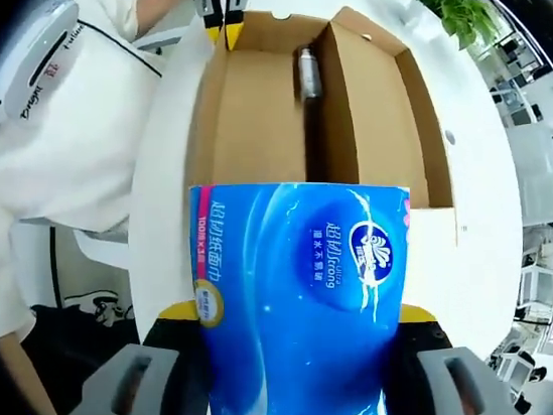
how far is it the point at [410, 266] to the point at [283, 203]
(in centimeters) A rough figure will do. -> around 32 centimeters
Can you tell how far the point at [283, 203] is from the camera, in centimeters? A rough figure will do. -> around 7 centimeters
The point at [314, 190] — depth, in centimeters? A rough figure will do. -> around 7 centimeters
Give the depth of the point at [463, 128] relative to the camera. (in centimeters) A rough figure will do. -> around 37 centimeters
How much more distant than the point at [339, 33] is the point at [410, 266], in centimeters? A rough figure will do. -> around 6 centimeters
I need the actual distance from the point at [380, 74] to the point at [314, 190], not the on-screen one. (in centimeters) A rough figure will do. -> around 30 centimeters
Work out how far the point at [117, 177] is from the camera's viewpoint. (in centimeters) A rough figure will do. -> around 26 centimeters
